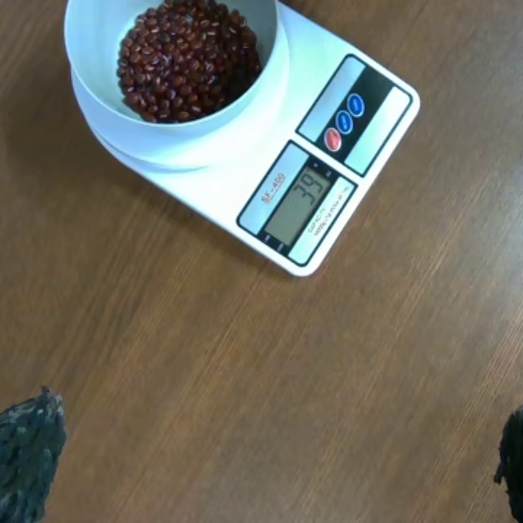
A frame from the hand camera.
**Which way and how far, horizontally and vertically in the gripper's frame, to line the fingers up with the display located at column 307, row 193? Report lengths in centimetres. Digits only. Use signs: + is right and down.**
(+1.2, +2.6)

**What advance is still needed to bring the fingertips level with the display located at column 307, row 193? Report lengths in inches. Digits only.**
9.2

